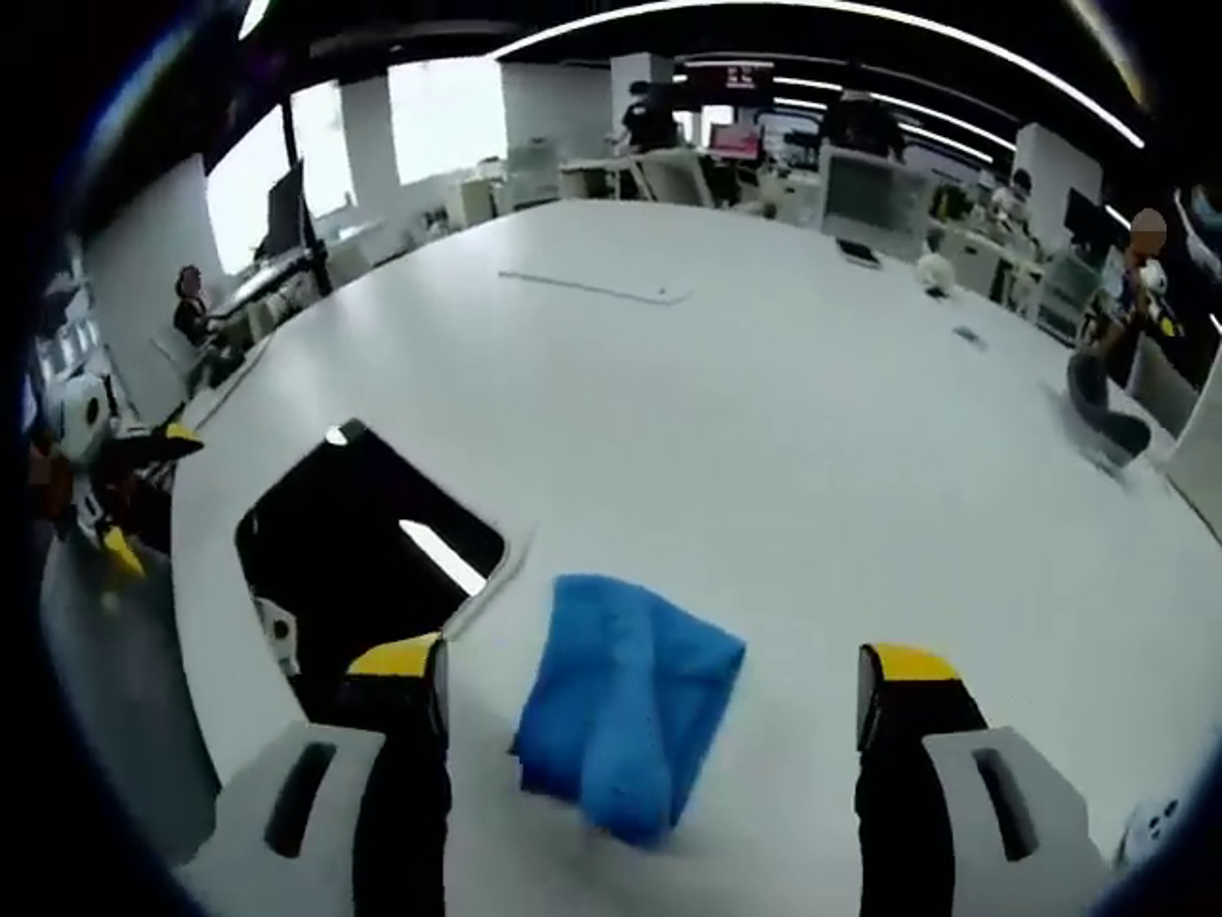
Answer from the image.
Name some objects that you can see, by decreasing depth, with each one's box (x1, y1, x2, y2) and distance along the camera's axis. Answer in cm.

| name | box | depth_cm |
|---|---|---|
| office chair | [506, 138, 561, 212] | 286.2 |
| computer monitor | [708, 124, 762, 160] | 201.2 |
| computer monitor | [819, 143, 936, 262] | 106.7 |
| blue cloth | [512, 575, 745, 844] | 13.4 |

